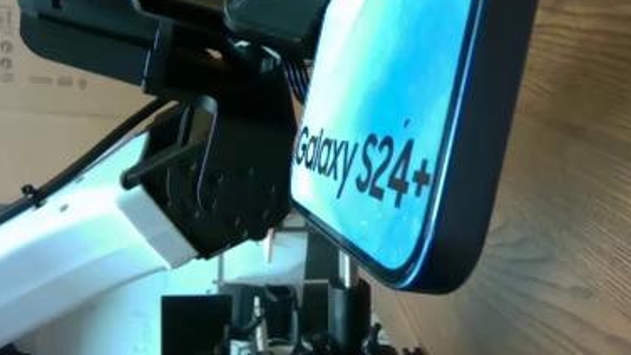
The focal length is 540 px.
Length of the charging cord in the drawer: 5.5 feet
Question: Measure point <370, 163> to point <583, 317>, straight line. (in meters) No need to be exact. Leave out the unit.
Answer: 0.30

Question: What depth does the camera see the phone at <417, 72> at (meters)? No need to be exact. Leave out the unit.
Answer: 0.07

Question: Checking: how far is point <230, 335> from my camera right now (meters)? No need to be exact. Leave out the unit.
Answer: 2.94

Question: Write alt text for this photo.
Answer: A phone beside a black and white robot arm, seen at a tilt over a wood-grain surface.

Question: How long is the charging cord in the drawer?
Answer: 5.5 feet

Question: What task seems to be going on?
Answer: Handling a phone with a robot

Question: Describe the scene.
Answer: A dark-edged phone with a bright blue screen reading "Galaxy S24+" is next to black gripper parts. A white and black robotic arm is on the left, with a wood-grain surface on the right. A cardboard box with printed symbols and other dark equipment are in the background.

